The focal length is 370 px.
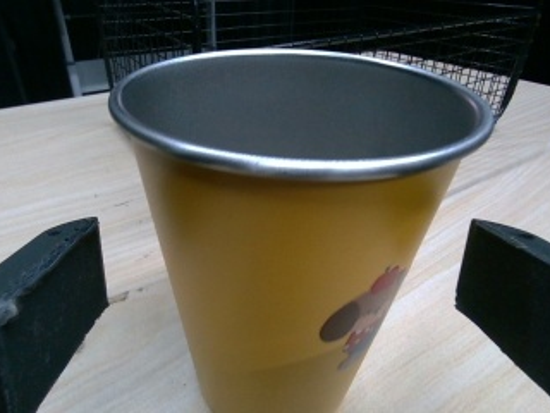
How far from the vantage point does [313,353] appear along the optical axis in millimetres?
92

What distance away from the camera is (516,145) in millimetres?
355

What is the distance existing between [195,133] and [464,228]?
19.2 centimetres

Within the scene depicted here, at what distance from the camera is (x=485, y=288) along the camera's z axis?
75mm

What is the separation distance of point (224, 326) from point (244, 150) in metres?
0.062

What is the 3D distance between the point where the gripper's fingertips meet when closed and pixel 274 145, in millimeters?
33

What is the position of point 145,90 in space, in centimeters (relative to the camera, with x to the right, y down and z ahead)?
(-3.5, -3.1, 9.6)

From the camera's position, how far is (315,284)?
0.075m

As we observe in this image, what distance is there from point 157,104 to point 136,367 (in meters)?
0.105

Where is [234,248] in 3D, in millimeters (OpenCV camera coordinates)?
(-8, 8, 71)

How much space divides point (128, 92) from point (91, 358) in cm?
11.4

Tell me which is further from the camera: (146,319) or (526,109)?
(526,109)

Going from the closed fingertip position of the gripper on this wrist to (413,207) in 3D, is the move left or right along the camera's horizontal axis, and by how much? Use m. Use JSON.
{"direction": "right", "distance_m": 0.024}

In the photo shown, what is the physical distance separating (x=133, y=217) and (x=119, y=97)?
165 millimetres

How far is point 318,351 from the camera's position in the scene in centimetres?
9.3

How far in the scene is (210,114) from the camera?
0.388ft

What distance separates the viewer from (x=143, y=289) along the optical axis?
17.9 centimetres

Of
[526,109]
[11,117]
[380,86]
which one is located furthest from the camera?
[526,109]

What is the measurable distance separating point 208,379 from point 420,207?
3.36 inches

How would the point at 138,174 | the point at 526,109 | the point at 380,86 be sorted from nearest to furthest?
the point at 380,86 < the point at 138,174 < the point at 526,109

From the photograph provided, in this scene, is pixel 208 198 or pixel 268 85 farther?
pixel 268 85

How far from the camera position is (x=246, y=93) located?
0.122m

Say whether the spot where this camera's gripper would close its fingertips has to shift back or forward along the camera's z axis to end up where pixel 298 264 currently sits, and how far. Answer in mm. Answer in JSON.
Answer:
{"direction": "back", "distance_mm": 42}

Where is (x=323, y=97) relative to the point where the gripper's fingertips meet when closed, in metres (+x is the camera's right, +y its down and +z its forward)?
(0.014, -0.042, 0.011)

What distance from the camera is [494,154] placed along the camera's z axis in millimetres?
336

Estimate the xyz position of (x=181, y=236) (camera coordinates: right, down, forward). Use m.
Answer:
(-0.020, 0.006, 0.078)

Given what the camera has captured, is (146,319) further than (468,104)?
Yes
